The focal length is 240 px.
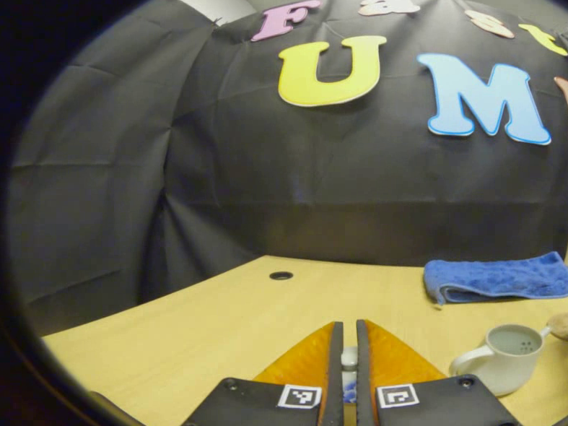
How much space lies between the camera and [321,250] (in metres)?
0.68

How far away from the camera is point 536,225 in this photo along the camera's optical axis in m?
0.34

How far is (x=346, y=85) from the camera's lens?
0.57 meters

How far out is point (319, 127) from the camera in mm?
618

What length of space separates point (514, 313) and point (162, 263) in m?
1.01

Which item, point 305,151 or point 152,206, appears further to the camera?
point 152,206

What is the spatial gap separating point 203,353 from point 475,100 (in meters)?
0.84

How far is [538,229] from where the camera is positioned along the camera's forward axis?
1.116 feet

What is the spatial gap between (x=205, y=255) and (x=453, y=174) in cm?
84.3

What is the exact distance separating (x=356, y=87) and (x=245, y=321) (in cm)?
69.2

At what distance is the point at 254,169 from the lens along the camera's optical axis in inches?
28.12

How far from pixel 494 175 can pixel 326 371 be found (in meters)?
0.63

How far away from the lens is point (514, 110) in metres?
0.33

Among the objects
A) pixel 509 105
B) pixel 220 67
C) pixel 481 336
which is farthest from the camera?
pixel 220 67

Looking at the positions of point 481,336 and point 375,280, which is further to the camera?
point 375,280

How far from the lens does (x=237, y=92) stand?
2.330 feet

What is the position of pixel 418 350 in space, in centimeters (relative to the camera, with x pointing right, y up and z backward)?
(15.4, -20.0, -21.0)

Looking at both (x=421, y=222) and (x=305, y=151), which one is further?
(x=305, y=151)

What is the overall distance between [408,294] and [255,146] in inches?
24.36

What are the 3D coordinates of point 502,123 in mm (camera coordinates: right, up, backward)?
(545, 295, -368)

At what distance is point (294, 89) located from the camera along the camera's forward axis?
637mm

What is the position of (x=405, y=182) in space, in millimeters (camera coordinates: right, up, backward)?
(303, 93, -533)

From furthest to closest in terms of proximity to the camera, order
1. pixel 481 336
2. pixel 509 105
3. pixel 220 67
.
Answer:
pixel 220 67
pixel 509 105
pixel 481 336
